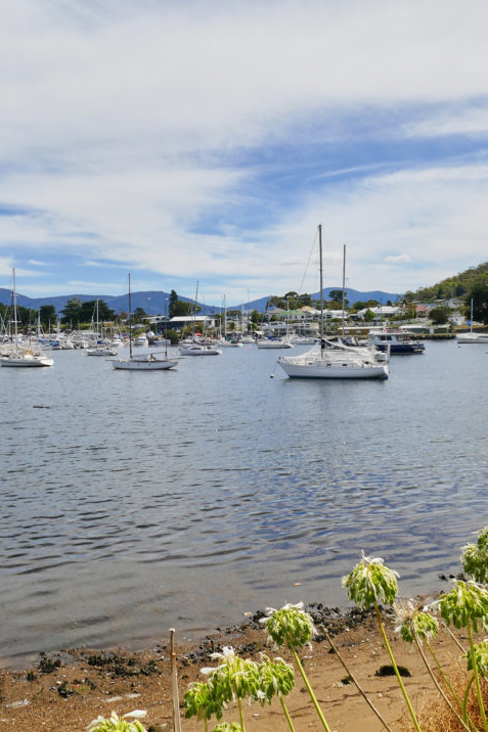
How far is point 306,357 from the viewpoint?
69613mm

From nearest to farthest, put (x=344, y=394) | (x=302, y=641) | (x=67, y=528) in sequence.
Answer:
(x=302, y=641) < (x=67, y=528) < (x=344, y=394)

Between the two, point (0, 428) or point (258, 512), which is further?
point (0, 428)

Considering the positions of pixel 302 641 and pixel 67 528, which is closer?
pixel 302 641

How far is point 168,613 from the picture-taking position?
12070 mm

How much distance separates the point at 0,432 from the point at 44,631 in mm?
27067

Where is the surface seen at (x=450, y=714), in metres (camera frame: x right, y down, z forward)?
(1.76, 2.99, 5.66)

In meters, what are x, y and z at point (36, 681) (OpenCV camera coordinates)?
(-3.17, 4.81, 9.62)

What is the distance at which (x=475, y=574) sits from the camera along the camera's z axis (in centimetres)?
391

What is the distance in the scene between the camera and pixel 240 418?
41.7 m

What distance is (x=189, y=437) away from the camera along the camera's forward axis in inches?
1342

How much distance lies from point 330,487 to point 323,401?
29.9 m

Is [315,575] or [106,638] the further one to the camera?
[315,575]

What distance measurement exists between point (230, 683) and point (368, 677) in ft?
24.8

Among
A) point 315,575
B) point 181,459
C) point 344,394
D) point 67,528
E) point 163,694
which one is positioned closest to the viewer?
point 163,694

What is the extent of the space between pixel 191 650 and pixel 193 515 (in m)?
8.10

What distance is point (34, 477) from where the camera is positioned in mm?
24219

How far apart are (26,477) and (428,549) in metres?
15.6

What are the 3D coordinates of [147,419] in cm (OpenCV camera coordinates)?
(-649, 367, 4202)

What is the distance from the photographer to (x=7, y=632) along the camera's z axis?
1133 cm

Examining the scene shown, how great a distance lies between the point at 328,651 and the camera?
1061 centimetres

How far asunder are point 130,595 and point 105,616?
1.01 metres

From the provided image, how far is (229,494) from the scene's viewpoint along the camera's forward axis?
2111 cm
